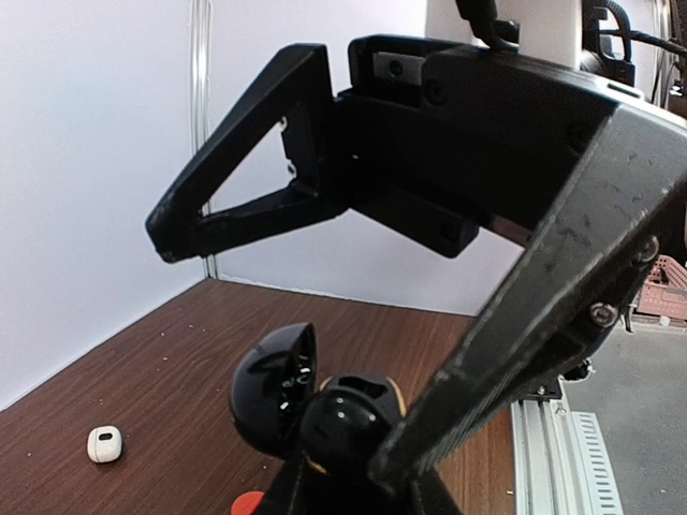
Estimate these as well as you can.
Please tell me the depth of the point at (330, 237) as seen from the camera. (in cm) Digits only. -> 79.5
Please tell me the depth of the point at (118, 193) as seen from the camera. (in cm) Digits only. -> 61.1
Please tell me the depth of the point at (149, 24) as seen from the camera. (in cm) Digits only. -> 57.5
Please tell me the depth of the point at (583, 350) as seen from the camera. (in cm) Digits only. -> 7.4
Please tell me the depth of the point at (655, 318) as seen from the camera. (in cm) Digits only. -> 63.8
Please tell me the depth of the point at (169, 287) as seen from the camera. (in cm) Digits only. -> 78.4
